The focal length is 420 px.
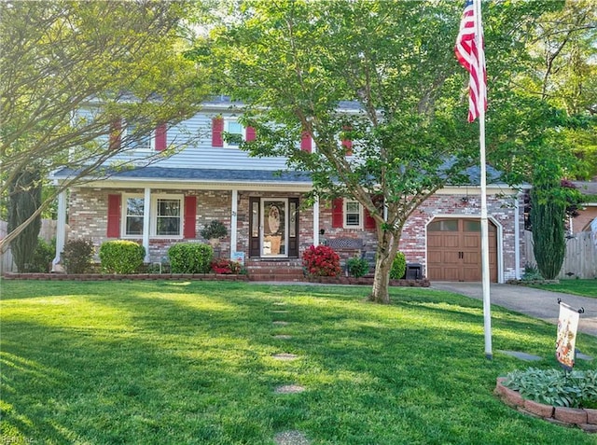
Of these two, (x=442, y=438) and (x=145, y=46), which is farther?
(x=145, y=46)

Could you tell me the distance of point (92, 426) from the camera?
273cm

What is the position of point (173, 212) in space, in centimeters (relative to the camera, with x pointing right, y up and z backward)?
(-417, 34, -1400)

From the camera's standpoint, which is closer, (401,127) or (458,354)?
(458,354)

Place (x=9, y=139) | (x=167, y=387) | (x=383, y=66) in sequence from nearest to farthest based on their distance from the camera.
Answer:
1. (x=167, y=387)
2. (x=9, y=139)
3. (x=383, y=66)

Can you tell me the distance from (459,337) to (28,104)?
5873 mm

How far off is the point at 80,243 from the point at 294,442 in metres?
11.4

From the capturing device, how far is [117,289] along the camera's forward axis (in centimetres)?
908

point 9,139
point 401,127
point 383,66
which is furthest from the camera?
point 383,66

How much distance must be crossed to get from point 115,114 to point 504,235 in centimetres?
1242

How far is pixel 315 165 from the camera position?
8336 mm

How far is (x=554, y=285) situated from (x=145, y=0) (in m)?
13.2

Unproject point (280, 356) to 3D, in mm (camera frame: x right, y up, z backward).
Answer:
(-190, -1406, -4406)

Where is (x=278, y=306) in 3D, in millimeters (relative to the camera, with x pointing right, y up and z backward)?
(-352, -1475, -7398)

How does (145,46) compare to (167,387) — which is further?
(145,46)

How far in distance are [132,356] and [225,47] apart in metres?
4.80

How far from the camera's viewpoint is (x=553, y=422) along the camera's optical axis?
10.1 ft

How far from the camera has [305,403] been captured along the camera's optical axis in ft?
10.4

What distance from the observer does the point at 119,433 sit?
8.68 ft

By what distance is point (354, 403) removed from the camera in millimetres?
3201

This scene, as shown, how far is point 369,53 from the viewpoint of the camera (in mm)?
6840

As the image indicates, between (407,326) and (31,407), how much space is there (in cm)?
460

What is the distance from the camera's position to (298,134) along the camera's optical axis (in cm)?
831
